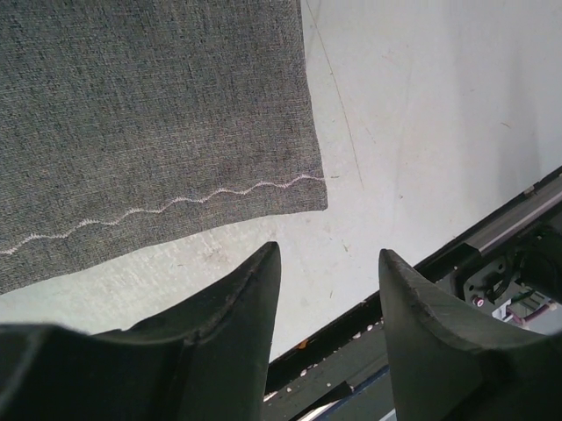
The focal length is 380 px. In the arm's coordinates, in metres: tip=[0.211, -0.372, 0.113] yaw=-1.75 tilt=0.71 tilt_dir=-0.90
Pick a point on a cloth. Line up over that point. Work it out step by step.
Cloth: pixel (136, 135)
Spot straight below the gripper: (251, 192)
Offset right in the picture ~ -0.056 m
Offset up in the picture ~ 0.039 m
Picture right, in the arm's axes = (cos(yaw), sin(yaw)) = (cos(-1.75), sin(-1.75)) = (-0.178, -0.984)
Picture up, in the arm's axes = (-sin(yaw), cos(yaw)) = (0.984, -0.178)
Move = offset right * picture right + offset up * picture up = -0.056 * (-0.178, -0.984) + 0.039 * (0.984, -0.178) = (0.048, 0.048) m
Target = tip + move = (0.211, -0.372) + (0.048, 0.048) = (0.259, -0.324) m
Distance to move = sqrt(0.048**2 + 0.048**2) = 0.068 m
Lined up already (within 0.02 m)? 0.068 >= 0.02, so no
